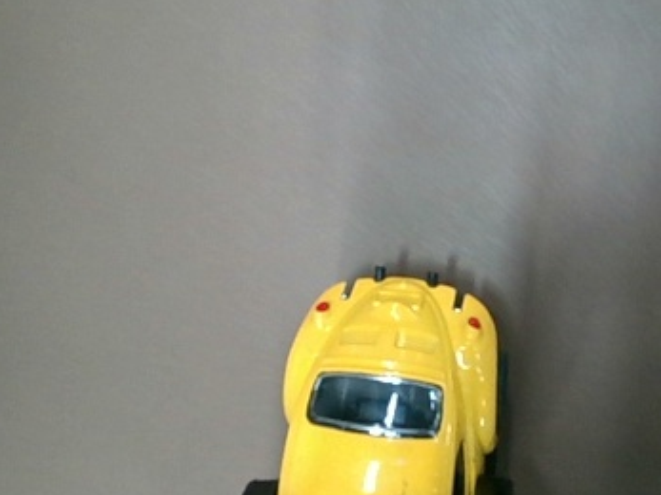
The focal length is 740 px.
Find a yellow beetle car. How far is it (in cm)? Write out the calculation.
Position in the image: (389, 395)
Edge pixels: (280, 475), (472, 487)
Size in pixels = sqrt((472 - 280)**2 + (487 - 475)**2) = 192 px
Physical size ~ 3.8 cm
Distance from the camera = focal length * physical size / size in pixels = 740 * 3.8 / 192 = 14.6 cm
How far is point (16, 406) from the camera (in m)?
0.188
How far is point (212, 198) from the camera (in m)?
0.172
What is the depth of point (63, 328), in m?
0.183
